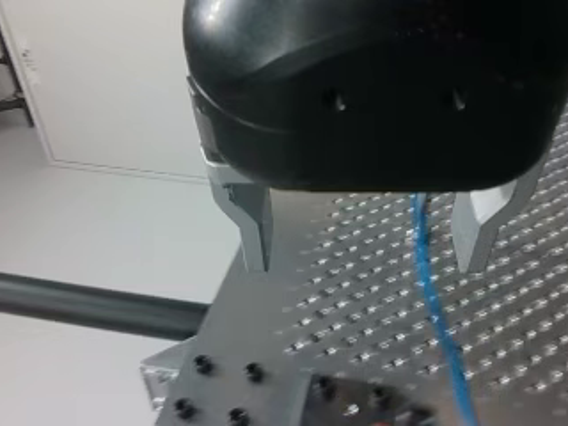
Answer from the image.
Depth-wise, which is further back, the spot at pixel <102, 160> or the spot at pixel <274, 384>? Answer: The farther one is the spot at pixel <102, 160>.
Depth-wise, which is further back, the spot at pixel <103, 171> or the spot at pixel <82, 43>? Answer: The farther one is the spot at pixel <103, 171>.
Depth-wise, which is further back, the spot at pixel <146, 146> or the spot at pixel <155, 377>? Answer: The farther one is the spot at pixel <146, 146>.
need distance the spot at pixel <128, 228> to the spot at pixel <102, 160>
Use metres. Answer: Looks like 0.32 m.
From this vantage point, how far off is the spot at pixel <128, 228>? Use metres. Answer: Its depth is about 1.52 m.
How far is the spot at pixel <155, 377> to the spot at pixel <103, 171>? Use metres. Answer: approx 1.50 m
